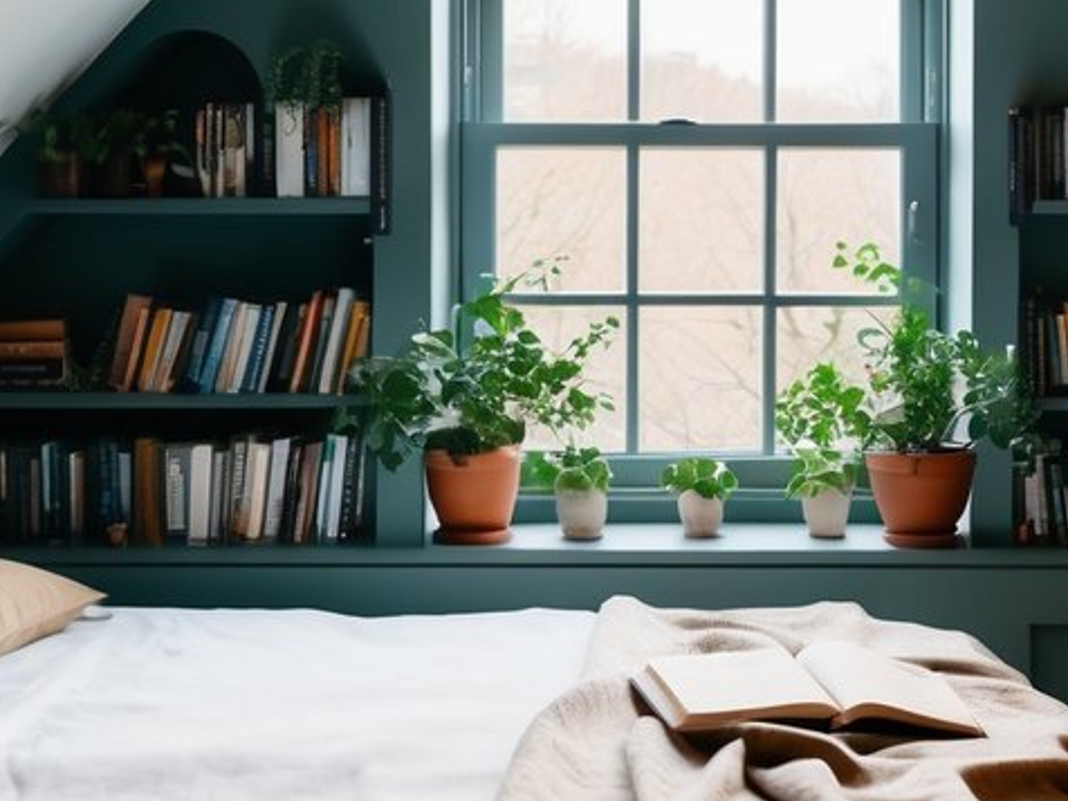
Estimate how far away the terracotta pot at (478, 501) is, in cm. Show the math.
Edge pixels: (424, 479), (520, 479)
Physical size ≈ 21.3 cm
Size in the image = 520 - 424 = 96 px
Focal length ≈ 1800 px
Depth = focal length × physical size / size in the image = 1800 × 21.3 / 96 = 399.4 cm
